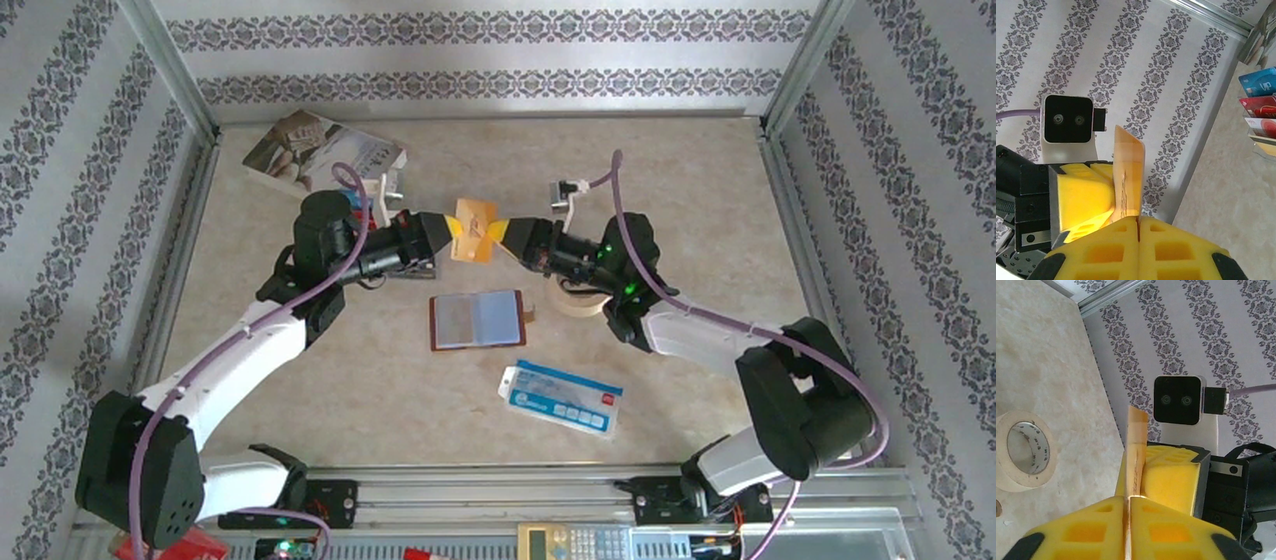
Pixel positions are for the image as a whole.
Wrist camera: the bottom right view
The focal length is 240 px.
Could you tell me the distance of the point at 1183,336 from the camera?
0.719 metres

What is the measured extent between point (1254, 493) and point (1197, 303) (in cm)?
61.2

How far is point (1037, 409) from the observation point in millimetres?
442

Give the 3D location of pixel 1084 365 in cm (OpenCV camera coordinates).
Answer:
(-14.1, -14.9, 66.7)

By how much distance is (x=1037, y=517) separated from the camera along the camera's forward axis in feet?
1.200

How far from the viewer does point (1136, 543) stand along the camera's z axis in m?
0.060

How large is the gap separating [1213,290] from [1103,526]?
2.500 feet

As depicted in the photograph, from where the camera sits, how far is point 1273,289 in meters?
0.633

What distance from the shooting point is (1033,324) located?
1.668 feet

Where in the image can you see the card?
(1137, 435)

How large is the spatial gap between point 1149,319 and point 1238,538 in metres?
0.696

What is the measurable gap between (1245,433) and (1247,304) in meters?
0.345

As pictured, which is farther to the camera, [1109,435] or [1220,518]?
[1109,435]

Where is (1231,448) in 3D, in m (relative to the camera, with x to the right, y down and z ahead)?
(0.264, 0.079, 0.688)

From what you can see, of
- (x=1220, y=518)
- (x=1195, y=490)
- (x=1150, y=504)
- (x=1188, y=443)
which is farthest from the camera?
(x=1188, y=443)

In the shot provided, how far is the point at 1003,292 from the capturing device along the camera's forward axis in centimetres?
45.0

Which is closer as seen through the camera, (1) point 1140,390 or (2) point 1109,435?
(2) point 1109,435

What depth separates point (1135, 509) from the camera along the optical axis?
0.078 m
